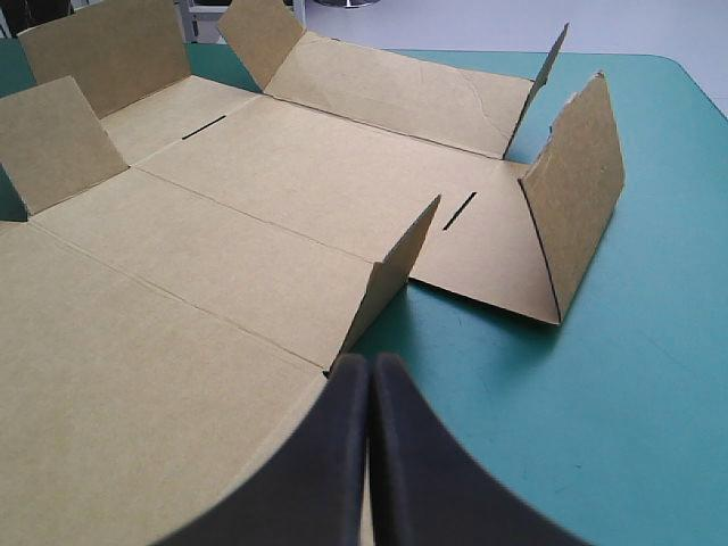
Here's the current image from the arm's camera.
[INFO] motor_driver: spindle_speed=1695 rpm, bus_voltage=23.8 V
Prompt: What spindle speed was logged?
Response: The logged spindle speed was 1695 rpm.

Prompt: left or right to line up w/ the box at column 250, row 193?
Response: left

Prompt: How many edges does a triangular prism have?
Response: Nine edges

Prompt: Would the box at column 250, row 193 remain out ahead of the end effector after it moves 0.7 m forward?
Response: no

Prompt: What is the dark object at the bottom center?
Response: Part of the gripper

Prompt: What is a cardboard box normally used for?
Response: It is used for storing, packing or shipping things.

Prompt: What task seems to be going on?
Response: A flat cardboard box seems to be being folded into shape.

